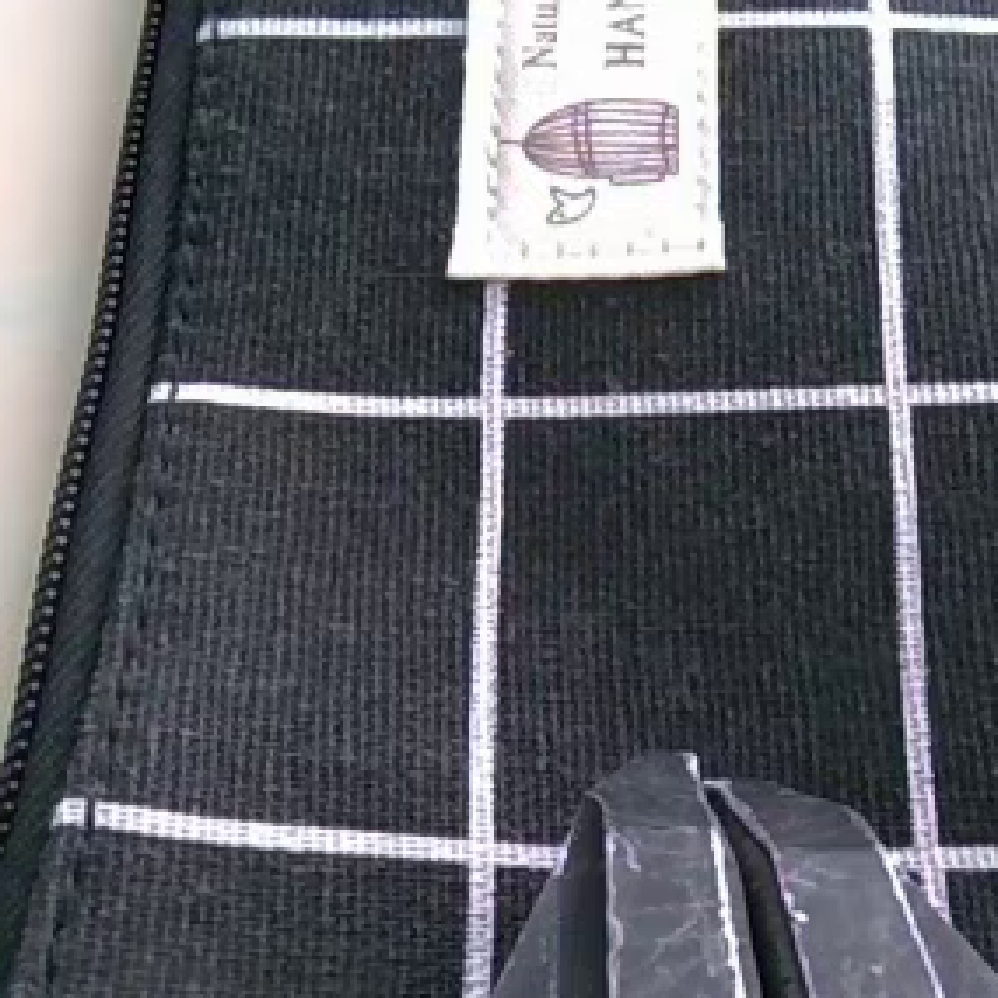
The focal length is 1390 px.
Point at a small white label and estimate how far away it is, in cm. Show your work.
Location: (583, 85)
Edges: (467, 50), (719, 50)
Size in pixels = 719 − 467 = 252 px
Real size ≈ 2.5 cm
Distance from the camera = focal length × real size / size in pixels = 1390 × 2.5 / 252 = 13.8 cm
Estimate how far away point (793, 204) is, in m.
0.129
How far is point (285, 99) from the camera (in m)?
0.132
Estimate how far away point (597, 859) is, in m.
0.076
